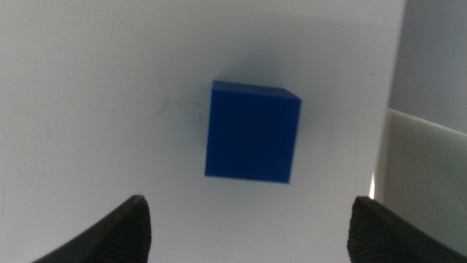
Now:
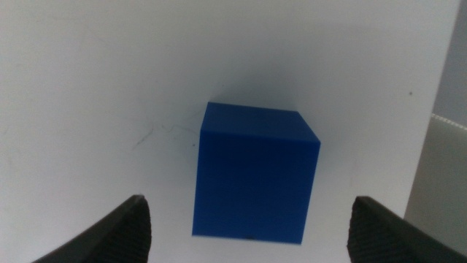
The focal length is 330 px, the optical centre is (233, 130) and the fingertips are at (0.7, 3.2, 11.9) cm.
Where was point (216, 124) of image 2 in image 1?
[223, 88]
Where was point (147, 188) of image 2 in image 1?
[163, 153]
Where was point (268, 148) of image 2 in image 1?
[263, 104]
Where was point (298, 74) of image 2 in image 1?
[283, 58]
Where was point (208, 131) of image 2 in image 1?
[218, 91]
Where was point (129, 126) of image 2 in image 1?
[148, 100]
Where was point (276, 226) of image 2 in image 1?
[270, 166]
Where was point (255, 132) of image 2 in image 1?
[253, 93]
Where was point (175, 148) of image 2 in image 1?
[186, 119]
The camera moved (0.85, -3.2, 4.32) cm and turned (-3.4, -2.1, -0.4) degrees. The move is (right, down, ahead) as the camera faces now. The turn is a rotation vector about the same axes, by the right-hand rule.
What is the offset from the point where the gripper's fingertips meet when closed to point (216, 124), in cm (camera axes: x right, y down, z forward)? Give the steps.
In image 1: (223, 88)
Lens distortion: small
Without the rotation = (223, 88) rotated by (3.4, 2.1, 0.4) degrees = (235, 68)
Disparity in y = 68 − 124 = -56 px
Pixels from centre = 68 − 130 = -62 px
Depth = (focal length × move down − pixels from centre × move ahead) / disparity = (330 × (-3.2) − (-62) × 4.32) / (-56) = (-1056 − (-267.84)) / (-56) = -788.16 / (-56) = 14.1 cm
Right of the camera = (x − centre x) × depth / focal length = (216 − 233) × 14.1 / 330 = -0.7 cm
Down from the camera = (y − centre y) × depth / focal length = (124 − 130) × 14.1 / 330 = -0.3 cm
From the fingertips = (right, down, depth) − fingertips = (-0.7, -0.3, 14.1) − (0.7, 3.2, 11.9) = (-1.4, -3.5, 2.2) cm
Between the fingers? no
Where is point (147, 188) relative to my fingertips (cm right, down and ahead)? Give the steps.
In image 1: (163, 153)
Lens distortion: small
Without the rotation = (163, 153) rotated by (3.4, 2.1, 0.4) degrees = (176, 133)
Disparity in y = 133 − 188 = -55 px
Pixels from centre = 133 − 130 = 3 px
Depth = (focal length × move down − pixels from centre × move ahead) / disparity = (330 × (-3.2) − 3 × 4.32) / (-55) = (-1056 − 12.96) / (-55) = -1068.96 / (-55) = 19.4 cm
Right of the camera = (x − centre x) × depth / focal length = (147 − 233) × 19.4 / 330 = -5.1 cm
Down from the camera = (y − centre y) × depth / focal length = (188 − 130) × 19.4 / 330 = 3.4 cm
From the fingertips = (right, down, depth) − fingertips = (-5.1, 3.4, 19.4) − (0.7, 3.2, 11.9) = (-5.8, 0.2, 7.5) cm
Between the fingers? no
